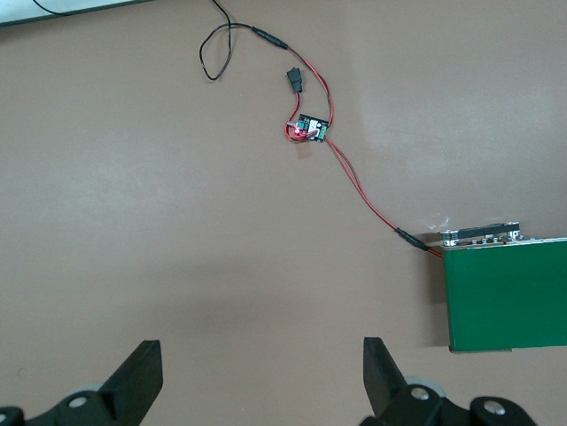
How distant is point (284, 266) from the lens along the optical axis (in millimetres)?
588

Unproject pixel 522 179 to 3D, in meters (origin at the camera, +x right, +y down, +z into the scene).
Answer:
(0.372, -0.059, 0.536)

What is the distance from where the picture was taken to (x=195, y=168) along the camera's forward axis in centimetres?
59.5

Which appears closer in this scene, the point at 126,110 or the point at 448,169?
the point at 448,169

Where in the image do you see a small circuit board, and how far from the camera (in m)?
(307,130), 0.559 m

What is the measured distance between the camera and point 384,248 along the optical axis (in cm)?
56.7

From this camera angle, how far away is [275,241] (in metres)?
0.587

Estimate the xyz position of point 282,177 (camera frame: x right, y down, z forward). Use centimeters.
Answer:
(-0.7, -6.6, 57.9)

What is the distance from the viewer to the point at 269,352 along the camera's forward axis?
600 mm

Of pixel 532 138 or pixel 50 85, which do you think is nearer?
pixel 532 138

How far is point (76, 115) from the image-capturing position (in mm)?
615

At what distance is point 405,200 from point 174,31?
48.3 cm

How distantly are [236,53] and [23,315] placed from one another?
2.067 feet

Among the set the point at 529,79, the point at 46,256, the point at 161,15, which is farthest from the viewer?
the point at 46,256

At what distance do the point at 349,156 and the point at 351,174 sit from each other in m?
0.029

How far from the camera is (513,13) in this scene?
523 mm

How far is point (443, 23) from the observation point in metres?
0.535

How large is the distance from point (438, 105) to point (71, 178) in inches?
25.57
